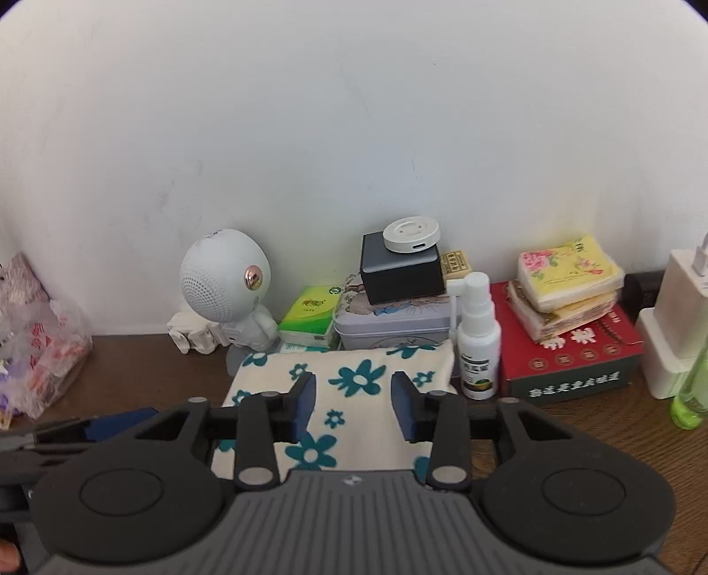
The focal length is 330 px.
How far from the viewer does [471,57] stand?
0.536 feet

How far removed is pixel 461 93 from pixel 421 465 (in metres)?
0.224

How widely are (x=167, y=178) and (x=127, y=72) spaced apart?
0.128 meters

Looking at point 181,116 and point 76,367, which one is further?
point 76,367

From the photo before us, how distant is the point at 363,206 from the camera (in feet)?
0.831

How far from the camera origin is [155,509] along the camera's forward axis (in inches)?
1.51

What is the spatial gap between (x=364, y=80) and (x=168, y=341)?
0.401m

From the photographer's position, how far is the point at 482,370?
0.204 metres

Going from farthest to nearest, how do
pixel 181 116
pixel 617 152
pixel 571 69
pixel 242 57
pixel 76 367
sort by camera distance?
pixel 76 367, pixel 181 116, pixel 242 57, pixel 617 152, pixel 571 69

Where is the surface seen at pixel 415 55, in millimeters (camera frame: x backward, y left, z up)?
(-172, -40, 161)

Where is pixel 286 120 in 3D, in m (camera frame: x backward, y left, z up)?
(-0.221, 0.052, 0.135)

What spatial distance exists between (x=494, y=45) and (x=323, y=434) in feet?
0.870

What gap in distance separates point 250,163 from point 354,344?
0.559 feet

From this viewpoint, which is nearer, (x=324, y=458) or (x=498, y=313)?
(x=324, y=458)

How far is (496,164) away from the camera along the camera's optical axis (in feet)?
0.674

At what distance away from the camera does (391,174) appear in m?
0.231

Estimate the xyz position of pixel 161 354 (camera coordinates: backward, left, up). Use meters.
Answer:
(-0.384, 0.259, -0.074)

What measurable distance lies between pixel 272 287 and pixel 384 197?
14.7cm

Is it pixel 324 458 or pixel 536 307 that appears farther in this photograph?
pixel 536 307

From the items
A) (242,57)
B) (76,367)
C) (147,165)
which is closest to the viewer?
(242,57)

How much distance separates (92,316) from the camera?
1.536 feet

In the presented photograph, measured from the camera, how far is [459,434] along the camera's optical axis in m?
0.073

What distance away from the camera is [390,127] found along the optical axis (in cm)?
20.9
